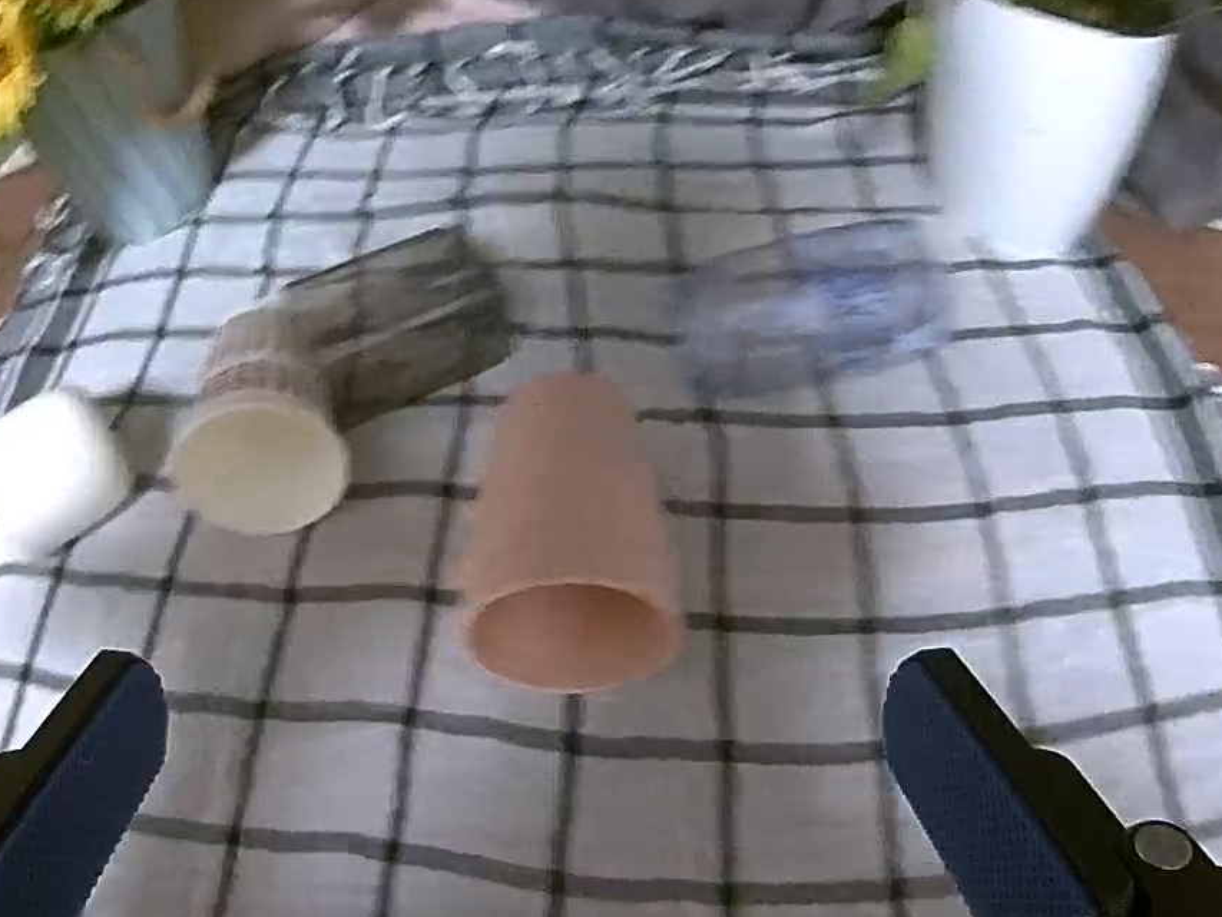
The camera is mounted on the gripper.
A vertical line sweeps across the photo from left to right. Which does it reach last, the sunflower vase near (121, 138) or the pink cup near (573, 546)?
the pink cup

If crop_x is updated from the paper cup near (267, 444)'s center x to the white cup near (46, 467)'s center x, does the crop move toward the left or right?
left

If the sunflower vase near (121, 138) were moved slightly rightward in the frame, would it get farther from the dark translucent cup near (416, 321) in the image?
no

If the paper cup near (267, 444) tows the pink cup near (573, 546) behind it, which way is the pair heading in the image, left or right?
left

